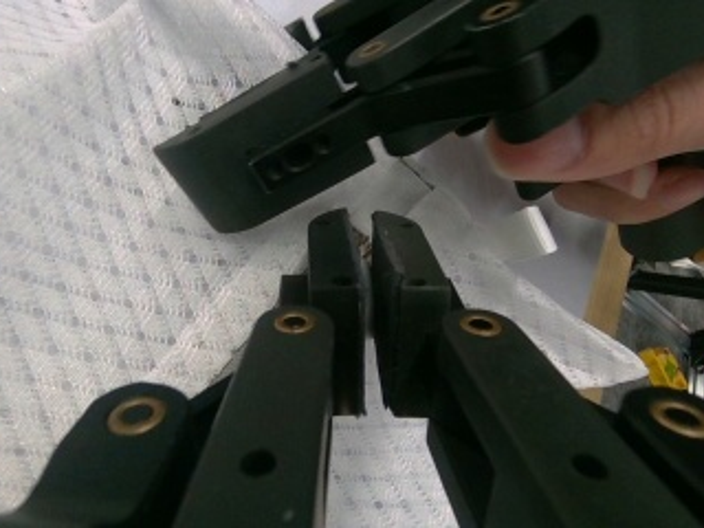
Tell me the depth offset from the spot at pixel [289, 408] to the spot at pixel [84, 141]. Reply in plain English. In this image, the spot at pixel [84, 141] is behind the spot at pixel [289, 408] by roughly 5.2 centimetres.
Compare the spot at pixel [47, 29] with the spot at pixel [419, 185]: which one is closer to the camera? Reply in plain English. Of the two, the spot at pixel [47, 29] and the spot at pixel [419, 185], the one nearest the camera is the spot at pixel [47, 29].
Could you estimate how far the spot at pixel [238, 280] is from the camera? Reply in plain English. From where the picture was taken, the spot at pixel [238, 280] is about 11.7 centimetres away.
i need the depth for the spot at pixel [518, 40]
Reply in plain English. From the lens, the spot at pixel [518, 40] is about 7.7 centimetres away.
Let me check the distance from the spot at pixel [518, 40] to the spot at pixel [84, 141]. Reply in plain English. Going straight from the spot at pixel [518, 40] to the spot at pixel [84, 141] covers 9.5 centimetres.
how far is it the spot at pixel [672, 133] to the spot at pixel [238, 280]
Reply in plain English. From the spot at pixel [672, 133] to the spot at pixel [238, 280] it is 9.8 centimetres.
